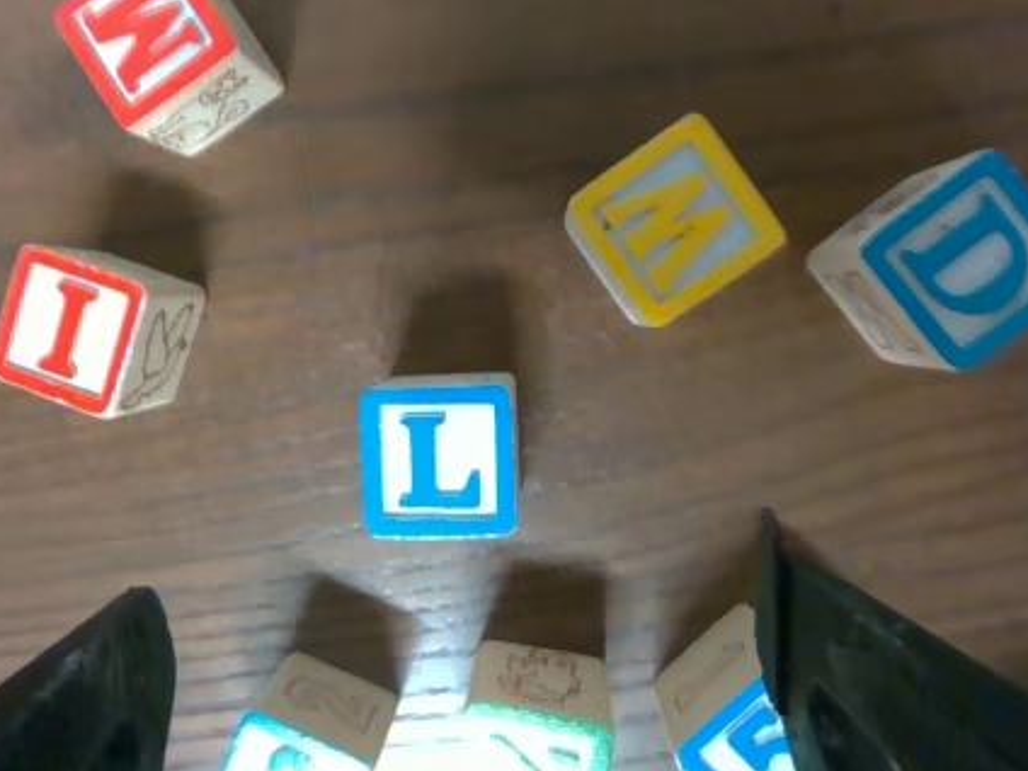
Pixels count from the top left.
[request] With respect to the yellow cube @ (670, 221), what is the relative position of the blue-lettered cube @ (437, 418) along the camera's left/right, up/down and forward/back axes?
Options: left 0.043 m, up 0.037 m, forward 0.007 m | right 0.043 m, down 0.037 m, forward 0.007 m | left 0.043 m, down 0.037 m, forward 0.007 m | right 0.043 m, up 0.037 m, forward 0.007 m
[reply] left 0.043 m, down 0.037 m, forward 0.007 m
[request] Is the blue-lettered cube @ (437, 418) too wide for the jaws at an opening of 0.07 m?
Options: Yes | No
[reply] No
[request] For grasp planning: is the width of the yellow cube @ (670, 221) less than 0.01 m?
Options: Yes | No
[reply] No
